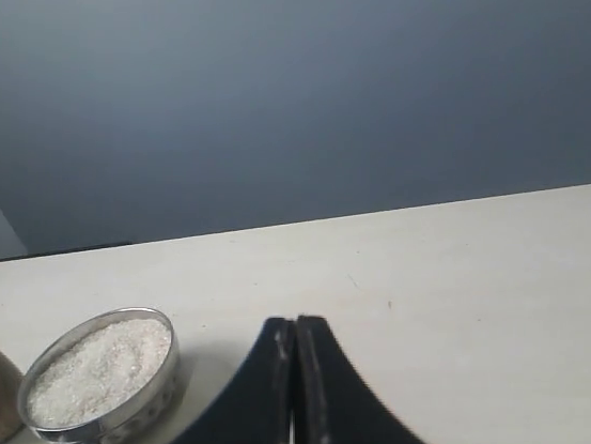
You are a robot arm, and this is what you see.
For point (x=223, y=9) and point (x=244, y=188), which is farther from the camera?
point (x=244, y=188)
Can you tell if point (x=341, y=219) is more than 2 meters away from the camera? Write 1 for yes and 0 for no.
0
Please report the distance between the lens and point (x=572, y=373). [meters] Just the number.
0.42
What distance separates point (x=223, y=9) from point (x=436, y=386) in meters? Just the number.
0.66
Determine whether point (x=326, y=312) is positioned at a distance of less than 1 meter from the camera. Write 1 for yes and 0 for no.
1
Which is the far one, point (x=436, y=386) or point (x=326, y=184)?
point (x=326, y=184)
